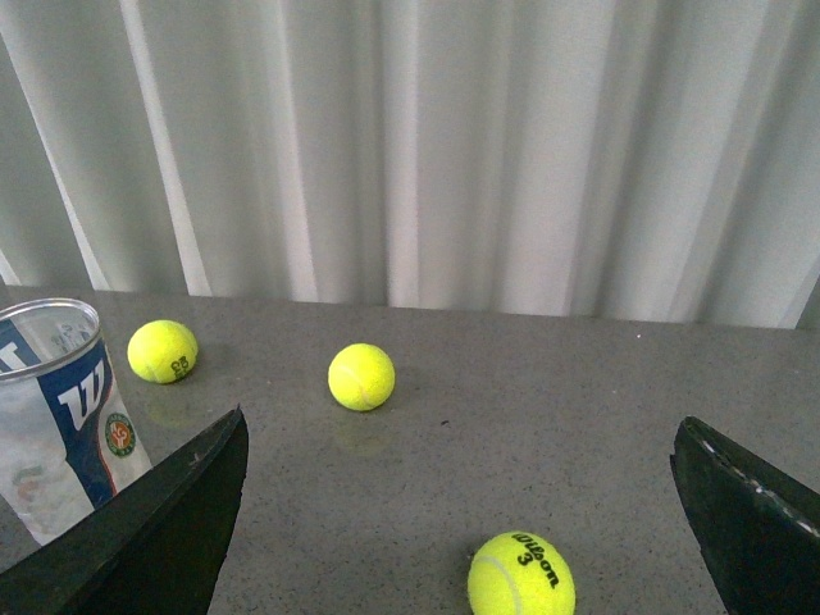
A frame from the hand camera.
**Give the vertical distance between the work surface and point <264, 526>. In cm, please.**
0.0

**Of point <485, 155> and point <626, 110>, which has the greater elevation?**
point <626, 110>

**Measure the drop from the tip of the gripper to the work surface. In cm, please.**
28.0

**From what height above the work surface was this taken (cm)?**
34.8

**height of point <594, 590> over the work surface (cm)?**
0.0

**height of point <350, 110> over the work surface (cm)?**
26.4

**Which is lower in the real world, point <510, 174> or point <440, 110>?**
point <510, 174>

